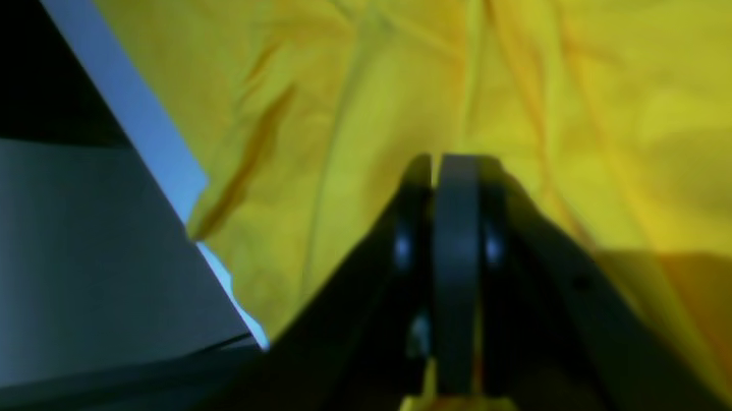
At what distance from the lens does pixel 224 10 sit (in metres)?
0.229

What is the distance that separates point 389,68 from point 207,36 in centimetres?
10.0

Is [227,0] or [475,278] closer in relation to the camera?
[475,278]

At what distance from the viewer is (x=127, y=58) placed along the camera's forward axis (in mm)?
276

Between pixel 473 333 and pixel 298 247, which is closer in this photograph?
pixel 473 333

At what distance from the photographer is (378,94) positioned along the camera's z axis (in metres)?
0.169

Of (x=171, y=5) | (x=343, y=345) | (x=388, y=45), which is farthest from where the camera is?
(x=171, y=5)

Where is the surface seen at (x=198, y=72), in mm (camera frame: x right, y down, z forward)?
(-64, -52, 239)

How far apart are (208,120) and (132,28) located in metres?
0.071

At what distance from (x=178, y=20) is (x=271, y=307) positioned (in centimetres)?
12.8

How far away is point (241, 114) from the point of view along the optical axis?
0.698ft

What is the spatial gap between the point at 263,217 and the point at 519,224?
0.129 meters

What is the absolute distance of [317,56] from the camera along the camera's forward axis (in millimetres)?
194

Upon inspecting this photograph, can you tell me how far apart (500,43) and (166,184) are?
164 mm

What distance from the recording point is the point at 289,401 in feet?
0.207

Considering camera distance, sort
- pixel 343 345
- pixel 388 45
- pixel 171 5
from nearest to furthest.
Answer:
pixel 343 345, pixel 388 45, pixel 171 5

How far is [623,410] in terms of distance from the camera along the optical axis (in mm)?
55

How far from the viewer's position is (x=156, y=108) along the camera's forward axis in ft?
0.858

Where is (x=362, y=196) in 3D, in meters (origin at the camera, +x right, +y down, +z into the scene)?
(0.000, -0.002, 0.173)

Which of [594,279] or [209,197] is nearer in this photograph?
[594,279]

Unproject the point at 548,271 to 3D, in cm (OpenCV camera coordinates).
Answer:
(2.7, 1.0, 7.9)

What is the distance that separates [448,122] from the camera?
0.156 meters

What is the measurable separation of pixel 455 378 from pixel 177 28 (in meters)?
0.207
